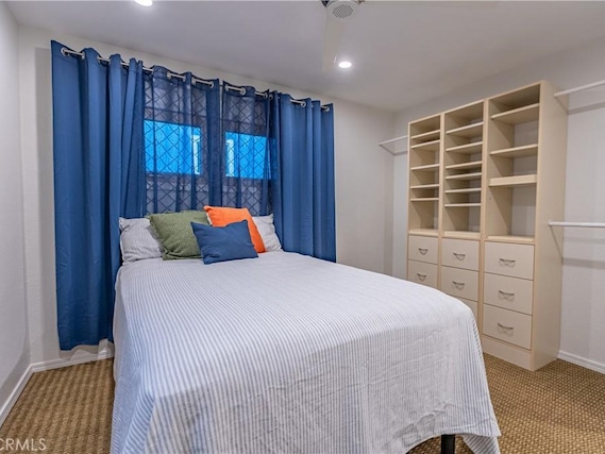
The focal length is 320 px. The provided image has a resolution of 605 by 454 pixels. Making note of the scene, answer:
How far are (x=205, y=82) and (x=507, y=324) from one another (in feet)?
9.76

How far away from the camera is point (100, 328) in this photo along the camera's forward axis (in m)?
2.33

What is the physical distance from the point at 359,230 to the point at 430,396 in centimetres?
257

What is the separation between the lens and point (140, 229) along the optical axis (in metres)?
2.31

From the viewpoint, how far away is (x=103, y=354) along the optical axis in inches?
94.5

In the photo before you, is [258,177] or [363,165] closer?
[258,177]

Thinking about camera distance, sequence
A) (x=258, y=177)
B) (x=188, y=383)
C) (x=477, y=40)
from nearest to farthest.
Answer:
(x=188, y=383) → (x=477, y=40) → (x=258, y=177)

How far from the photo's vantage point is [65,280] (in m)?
2.22

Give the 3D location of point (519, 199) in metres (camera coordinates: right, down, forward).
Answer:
(1.78, -0.23, 2.58)

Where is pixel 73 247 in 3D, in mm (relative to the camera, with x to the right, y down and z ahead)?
(-1541, 136, 2247)

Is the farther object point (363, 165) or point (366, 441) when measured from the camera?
point (363, 165)

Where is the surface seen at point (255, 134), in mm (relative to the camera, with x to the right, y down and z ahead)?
(-411, -823, 2897)

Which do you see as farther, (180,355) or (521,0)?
(521,0)

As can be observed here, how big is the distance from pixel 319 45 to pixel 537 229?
1.98m

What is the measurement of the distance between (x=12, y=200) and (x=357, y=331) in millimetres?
2161

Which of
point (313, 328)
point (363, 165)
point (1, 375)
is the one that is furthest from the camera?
point (363, 165)

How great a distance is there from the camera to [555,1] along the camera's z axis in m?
1.79

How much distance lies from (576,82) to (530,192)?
2.72ft

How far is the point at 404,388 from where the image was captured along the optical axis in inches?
44.0

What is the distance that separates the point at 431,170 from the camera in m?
3.35

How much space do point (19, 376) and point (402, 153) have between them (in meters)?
3.80

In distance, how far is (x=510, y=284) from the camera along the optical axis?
2.27 metres

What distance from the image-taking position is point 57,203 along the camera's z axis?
2192 mm
